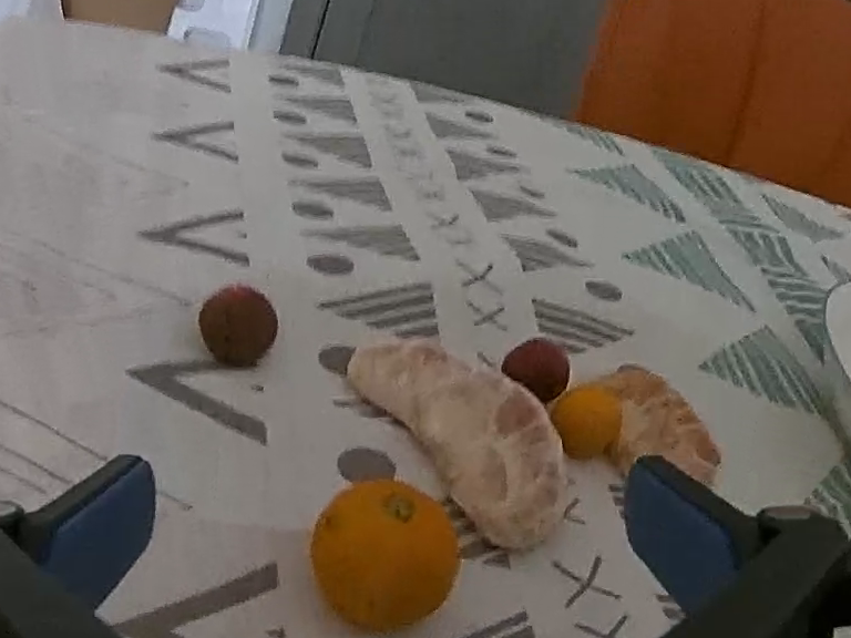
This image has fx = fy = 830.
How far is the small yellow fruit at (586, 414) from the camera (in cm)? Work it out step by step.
Real span ~ 2.7 cm
Edge pixels: (586, 383), (586, 460)
Apparent span = 460 - 383 = 77 px
Distance from the camera = focal length * real span / apparent span = 830 * 2.7 / 77 = 29.1 cm
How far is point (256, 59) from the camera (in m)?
0.49
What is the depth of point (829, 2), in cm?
84.0
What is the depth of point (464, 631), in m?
0.21
